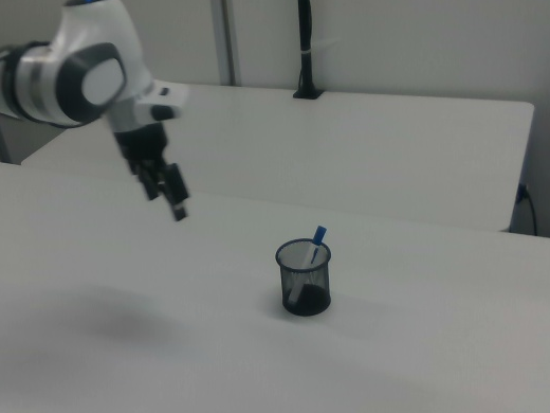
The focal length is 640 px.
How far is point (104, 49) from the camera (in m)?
0.807
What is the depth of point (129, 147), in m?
0.928
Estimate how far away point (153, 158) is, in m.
0.941
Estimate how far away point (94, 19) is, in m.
0.806
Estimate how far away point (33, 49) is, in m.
0.818
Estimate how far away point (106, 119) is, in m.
0.903
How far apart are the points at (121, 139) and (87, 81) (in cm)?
15.1
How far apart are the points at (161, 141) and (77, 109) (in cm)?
17.5
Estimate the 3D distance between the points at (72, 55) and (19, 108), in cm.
11.0
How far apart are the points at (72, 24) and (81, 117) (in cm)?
11.4
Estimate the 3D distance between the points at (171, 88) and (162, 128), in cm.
6.6
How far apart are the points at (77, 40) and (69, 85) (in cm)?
6.2
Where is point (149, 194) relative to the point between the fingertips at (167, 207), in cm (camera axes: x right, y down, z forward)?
-3.1, -2.2, 2.4
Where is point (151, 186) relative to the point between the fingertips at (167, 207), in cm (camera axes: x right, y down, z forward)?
-2.8, -3.4, 2.0
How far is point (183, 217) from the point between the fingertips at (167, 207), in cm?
5.5
